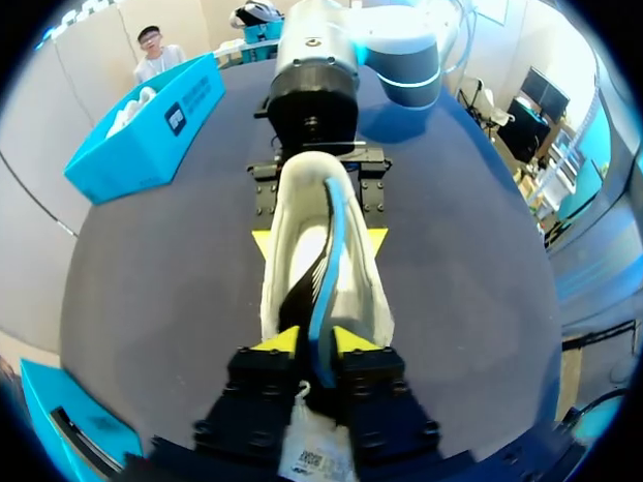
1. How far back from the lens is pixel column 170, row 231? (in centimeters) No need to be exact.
26 cm
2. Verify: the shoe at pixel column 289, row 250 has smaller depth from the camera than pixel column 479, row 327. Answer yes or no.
yes
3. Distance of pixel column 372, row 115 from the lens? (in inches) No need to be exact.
14 in
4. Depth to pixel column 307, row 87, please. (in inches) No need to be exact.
5 in
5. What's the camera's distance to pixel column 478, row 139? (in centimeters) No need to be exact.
34 cm
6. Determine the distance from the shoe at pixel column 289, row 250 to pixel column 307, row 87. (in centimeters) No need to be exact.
12 cm
